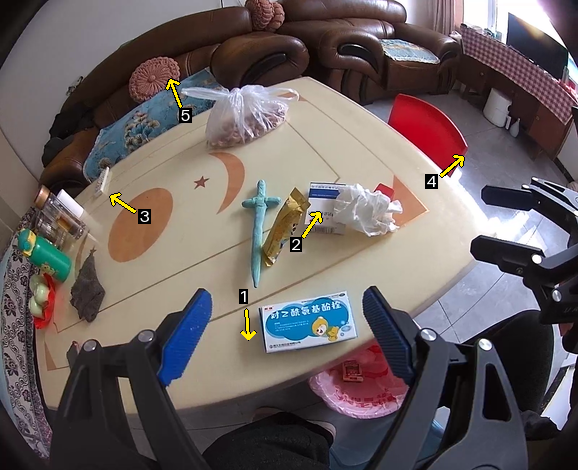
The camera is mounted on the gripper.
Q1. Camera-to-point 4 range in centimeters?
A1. 41.5

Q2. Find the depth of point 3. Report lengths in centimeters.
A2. 50.6

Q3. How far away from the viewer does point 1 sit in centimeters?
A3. 27.3

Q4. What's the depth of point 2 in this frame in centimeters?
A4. 33.2

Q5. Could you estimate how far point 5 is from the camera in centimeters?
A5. 101.8

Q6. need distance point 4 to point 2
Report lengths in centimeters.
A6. 43.6

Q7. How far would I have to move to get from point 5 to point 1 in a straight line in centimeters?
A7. 151.0

